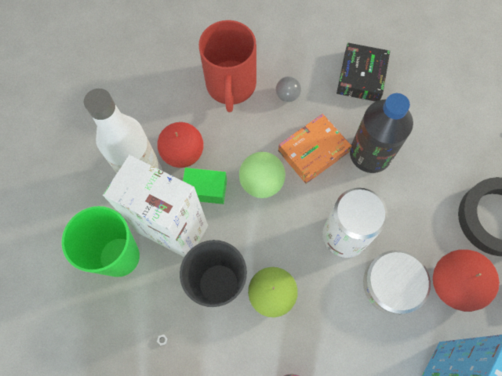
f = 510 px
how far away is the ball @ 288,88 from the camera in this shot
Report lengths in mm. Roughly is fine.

It's about 770 mm away.

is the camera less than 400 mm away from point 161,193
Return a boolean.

false

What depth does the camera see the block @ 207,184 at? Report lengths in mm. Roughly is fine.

Estimated at 725 mm.

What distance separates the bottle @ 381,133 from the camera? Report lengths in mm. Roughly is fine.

Around 655 mm.

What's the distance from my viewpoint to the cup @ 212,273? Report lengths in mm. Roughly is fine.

Roughly 713 mm from the viewpoint.

